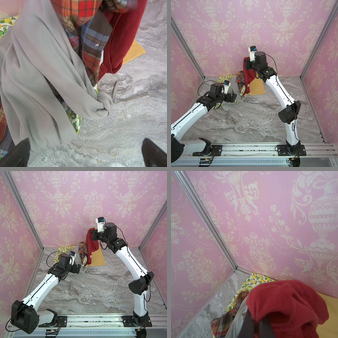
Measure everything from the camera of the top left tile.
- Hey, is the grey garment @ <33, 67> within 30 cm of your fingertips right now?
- Yes.
